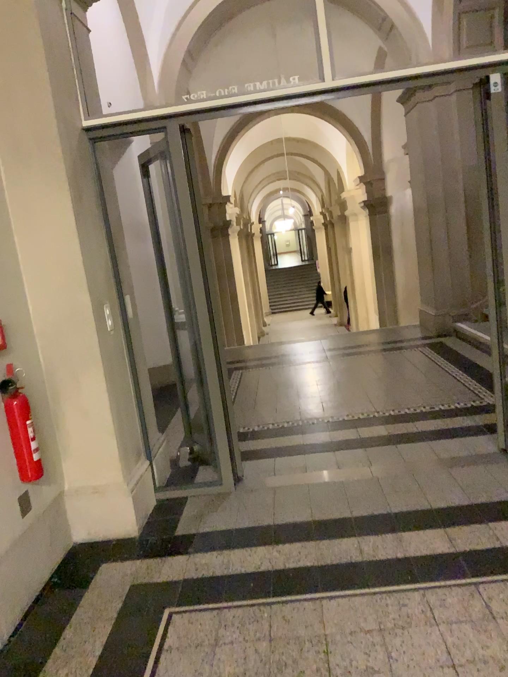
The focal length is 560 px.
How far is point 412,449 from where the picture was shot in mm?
3656

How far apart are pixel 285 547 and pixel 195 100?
234 cm

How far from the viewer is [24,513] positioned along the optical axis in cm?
251

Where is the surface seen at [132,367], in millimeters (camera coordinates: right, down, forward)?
(-700, 212, 3266)

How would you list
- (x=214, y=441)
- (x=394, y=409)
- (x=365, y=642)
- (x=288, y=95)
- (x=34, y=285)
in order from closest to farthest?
(x=365, y=642), (x=34, y=285), (x=288, y=95), (x=214, y=441), (x=394, y=409)

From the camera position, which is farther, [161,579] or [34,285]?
[34,285]

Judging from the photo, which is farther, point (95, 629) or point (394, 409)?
point (394, 409)

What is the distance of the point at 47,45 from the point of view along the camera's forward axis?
8.71ft

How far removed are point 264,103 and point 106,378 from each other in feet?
5.52

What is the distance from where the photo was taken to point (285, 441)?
409 centimetres

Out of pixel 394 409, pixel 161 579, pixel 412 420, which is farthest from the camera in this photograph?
pixel 394 409

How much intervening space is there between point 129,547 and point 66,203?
1750mm

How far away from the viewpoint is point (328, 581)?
2355mm

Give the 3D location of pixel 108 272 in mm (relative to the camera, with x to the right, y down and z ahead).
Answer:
(-791, -322, 3084)

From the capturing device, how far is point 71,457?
2.95m

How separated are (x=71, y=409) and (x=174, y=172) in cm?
142

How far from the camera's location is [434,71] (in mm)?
2973

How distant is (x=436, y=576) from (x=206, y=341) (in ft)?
6.04

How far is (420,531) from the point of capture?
2.64m

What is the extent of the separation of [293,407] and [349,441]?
1021 mm

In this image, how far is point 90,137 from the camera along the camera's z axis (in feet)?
9.84

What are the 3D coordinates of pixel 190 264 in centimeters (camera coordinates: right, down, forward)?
(-35, -38, 318)

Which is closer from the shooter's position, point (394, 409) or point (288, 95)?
point (288, 95)
